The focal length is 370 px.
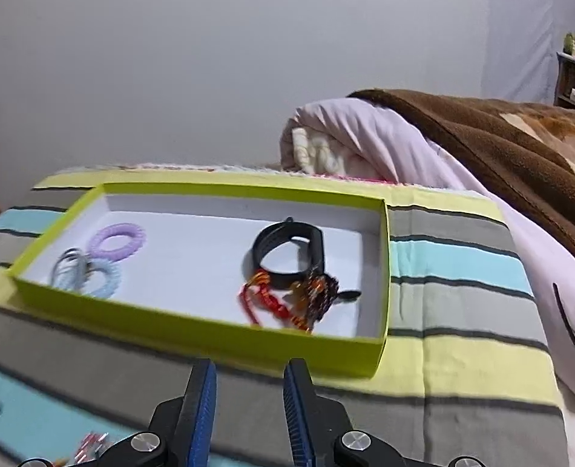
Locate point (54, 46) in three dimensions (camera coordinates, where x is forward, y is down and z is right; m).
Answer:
(0.937, -0.650, -0.735)

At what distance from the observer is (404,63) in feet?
4.54

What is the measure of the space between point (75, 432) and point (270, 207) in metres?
0.24

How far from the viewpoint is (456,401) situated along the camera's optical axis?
0.597ft

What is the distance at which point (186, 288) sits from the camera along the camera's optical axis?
26.5 cm

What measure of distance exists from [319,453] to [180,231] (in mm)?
278

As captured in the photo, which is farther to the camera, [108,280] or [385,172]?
[385,172]

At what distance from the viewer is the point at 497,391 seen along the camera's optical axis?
0.604 feet

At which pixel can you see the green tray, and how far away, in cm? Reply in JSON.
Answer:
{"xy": [189, 328], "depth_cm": 20.6}

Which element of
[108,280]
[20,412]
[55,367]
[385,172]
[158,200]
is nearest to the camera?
[20,412]

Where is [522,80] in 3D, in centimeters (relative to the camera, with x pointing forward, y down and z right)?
(161.2, -86.5, 128.8)

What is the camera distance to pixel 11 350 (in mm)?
211

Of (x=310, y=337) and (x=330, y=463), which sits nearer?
(x=330, y=463)

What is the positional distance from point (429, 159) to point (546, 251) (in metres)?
0.21

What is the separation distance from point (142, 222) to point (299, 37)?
1.13 m

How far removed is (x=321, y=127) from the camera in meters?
0.66

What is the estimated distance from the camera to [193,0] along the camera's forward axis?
102.5 cm

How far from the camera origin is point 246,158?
4.615ft
